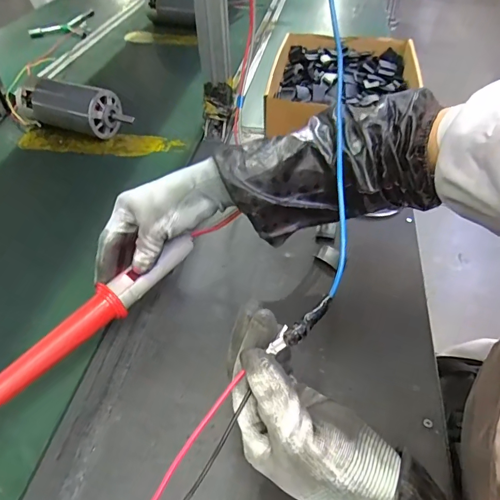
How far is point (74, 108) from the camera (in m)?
0.673
